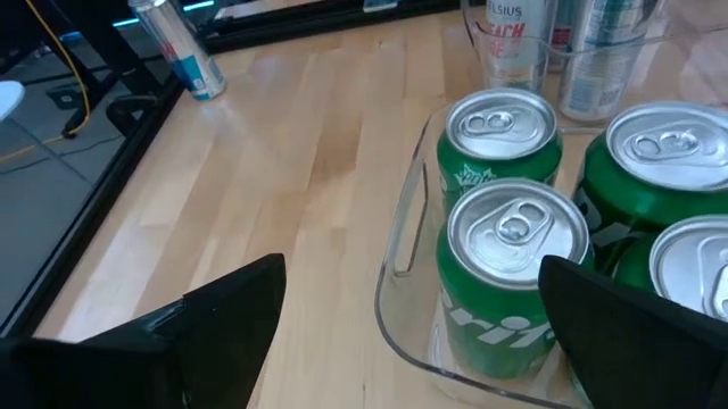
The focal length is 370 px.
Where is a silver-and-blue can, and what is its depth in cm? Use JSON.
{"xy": [163, 21], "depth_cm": 44.0}
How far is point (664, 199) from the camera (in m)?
0.15
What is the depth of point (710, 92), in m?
0.33
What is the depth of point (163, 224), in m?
0.38
